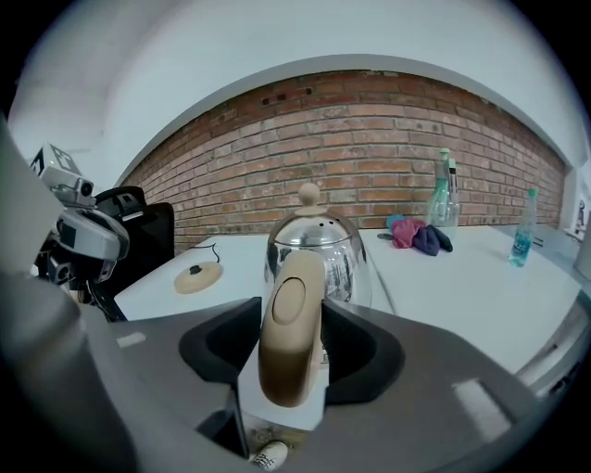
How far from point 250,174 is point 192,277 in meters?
0.50

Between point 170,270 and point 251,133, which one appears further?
point 251,133

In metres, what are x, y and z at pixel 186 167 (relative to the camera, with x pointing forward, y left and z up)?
(0.677, 0.671, 0.421)

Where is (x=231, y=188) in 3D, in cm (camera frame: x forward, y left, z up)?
(66.1, 33.1, 24.4)

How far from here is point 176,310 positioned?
26.5 centimetres

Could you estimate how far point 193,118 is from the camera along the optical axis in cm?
50.3

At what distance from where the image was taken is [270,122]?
508mm

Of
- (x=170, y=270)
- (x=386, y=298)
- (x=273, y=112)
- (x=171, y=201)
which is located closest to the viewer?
(x=386, y=298)

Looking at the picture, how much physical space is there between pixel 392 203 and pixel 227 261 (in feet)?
2.30

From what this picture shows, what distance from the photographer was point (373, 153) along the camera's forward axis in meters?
0.47

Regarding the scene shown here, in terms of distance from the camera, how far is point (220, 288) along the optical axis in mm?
341

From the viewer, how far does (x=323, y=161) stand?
529 millimetres

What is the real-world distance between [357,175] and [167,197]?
1237mm

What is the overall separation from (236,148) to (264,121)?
0.19 m

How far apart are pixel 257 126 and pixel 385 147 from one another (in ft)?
1.85

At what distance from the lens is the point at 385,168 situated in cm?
47.9

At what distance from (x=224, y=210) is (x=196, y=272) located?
1.435ft

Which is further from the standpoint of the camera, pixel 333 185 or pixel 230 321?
pixel 333 185

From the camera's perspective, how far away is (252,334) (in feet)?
0.26

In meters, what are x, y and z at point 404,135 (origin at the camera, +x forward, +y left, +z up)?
(0.410, -0.446, 0.404)

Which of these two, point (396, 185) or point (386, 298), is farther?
point (396, 185)

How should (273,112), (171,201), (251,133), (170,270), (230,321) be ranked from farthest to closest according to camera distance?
1. (171,201)
2. (251,133)
3. (273,112)
4. (170,270)
5. (230,321)

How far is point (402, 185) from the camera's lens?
1.593ft
